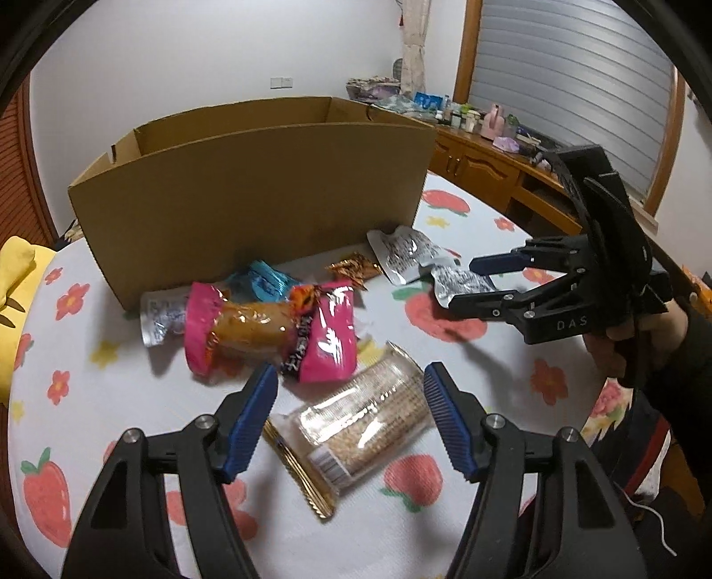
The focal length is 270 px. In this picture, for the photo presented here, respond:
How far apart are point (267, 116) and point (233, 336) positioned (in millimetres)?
332

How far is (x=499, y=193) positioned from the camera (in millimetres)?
1145

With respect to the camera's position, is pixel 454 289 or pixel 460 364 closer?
pixel 460 364

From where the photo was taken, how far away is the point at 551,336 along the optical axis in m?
0.129

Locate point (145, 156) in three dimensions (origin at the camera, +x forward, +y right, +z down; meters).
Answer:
(0.112, -0.124, -0.083)

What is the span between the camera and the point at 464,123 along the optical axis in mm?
1426

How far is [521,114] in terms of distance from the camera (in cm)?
116.6

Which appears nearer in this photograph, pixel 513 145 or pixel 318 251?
pixel 318 251

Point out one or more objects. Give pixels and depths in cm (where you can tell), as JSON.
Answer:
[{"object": "upright cardboard box", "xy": [249, 187], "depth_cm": 16.9}, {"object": "wooden cabinet", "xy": [484, 169], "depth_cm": 115.8}, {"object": "curtain", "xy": [413, 40]}, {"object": "pale switch plate", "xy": [278, 81], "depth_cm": 145.8}, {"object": "shuttered window", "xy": [574, 75]}, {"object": "clear cracker pack", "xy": [365, 419]}]

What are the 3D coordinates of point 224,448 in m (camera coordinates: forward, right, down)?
(0.061, -0.036, 0.043)

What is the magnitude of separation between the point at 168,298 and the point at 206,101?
1923 millimetres

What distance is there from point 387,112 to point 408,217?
126 mm

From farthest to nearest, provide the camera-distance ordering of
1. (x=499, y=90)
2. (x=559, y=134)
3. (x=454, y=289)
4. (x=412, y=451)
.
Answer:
(x=499, y=90)
(x=559, y=134)
(x=454, y=289)
(x=412, y=451)

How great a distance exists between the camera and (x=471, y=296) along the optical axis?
0.594 ft

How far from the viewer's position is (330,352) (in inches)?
5.92

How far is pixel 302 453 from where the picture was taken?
11.7cm

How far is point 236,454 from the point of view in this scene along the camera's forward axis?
0.205ft

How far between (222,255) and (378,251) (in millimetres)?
137
